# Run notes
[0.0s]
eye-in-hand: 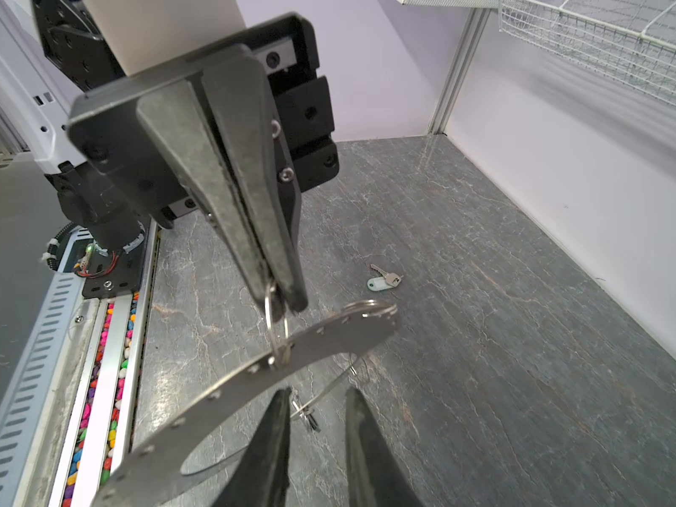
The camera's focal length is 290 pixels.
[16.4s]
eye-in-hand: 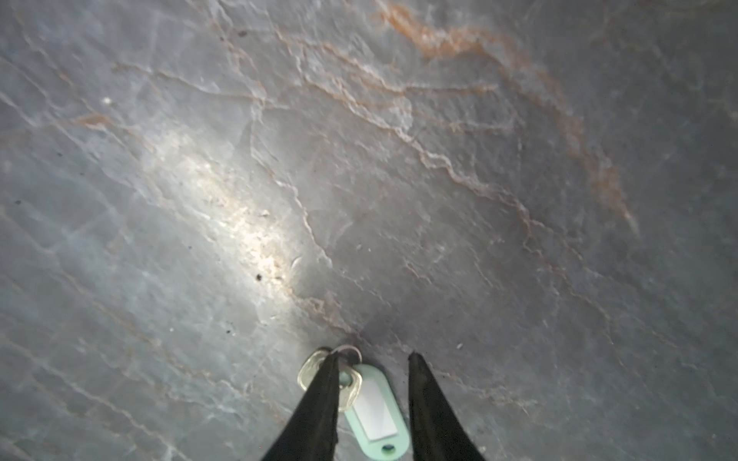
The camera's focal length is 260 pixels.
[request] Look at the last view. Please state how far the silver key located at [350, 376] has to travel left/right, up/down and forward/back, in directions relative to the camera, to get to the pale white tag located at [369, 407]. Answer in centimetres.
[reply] Right by 0.8 cm, down by 1.5 cm, forward by 0.5 cm.
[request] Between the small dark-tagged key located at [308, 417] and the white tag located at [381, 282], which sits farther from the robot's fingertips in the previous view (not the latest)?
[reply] The white tag.
